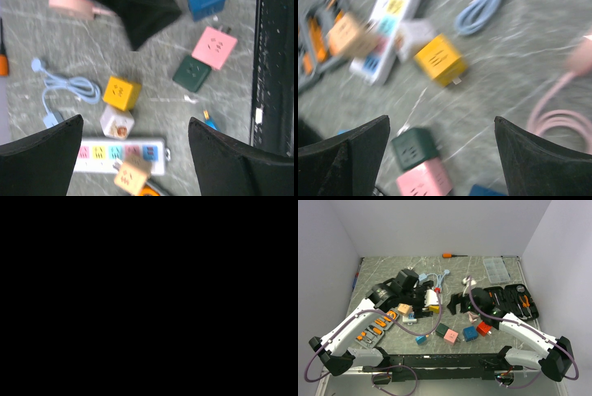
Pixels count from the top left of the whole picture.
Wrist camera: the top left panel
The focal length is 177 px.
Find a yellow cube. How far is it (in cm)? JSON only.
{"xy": [122, 93], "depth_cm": 37.8}
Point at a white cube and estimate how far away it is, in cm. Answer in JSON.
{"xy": [115, 121], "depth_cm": 37.5}
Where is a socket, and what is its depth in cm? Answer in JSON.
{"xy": [104, 153], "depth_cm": 41.9}
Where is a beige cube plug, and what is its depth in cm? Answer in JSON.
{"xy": [132, 177], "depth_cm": 34.4}
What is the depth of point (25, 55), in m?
0.534
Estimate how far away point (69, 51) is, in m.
0.484
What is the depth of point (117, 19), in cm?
43.3
